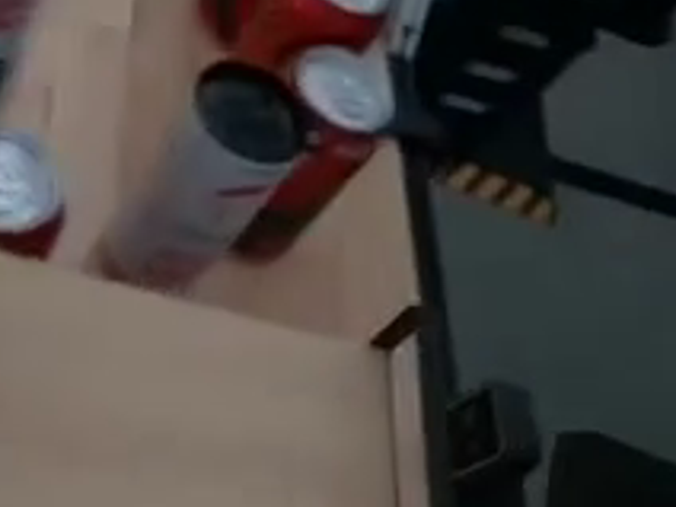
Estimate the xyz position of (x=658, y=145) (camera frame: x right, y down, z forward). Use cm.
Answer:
(71.4, -24.4, 254.0)

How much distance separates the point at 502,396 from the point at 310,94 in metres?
0.193

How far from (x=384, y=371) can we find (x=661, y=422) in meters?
1.733

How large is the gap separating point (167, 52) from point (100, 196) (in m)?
0.134

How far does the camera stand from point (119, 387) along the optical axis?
1.165 feet

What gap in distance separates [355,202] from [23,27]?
16.46 inches

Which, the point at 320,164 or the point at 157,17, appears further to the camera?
the point at 157,17

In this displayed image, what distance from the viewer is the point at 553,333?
6.628 feet

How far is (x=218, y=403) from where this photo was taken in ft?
1.221

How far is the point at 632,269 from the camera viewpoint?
2.240 m

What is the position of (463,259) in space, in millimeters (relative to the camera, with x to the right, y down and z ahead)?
(225, 14, 2009)

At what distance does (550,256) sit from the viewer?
2.141 m

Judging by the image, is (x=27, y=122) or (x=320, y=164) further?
(x=27, y=122)

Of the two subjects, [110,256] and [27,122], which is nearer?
[110,256]

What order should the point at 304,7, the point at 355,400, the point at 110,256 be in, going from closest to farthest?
the point at 355,400 < the point at 110,256 < the point at 304,7

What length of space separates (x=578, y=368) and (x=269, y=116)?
1.641 meters

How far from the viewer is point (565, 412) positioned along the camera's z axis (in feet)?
6.325

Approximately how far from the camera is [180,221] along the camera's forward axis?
1.530 ft

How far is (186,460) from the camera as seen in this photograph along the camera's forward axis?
0.353 meters

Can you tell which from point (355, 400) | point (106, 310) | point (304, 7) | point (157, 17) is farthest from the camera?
point (157, 17)

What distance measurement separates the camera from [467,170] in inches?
84.33

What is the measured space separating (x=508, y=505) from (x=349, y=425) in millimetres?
204

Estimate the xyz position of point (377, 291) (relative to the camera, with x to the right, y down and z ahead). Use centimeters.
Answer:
(2.2, 2.4, 64.4)
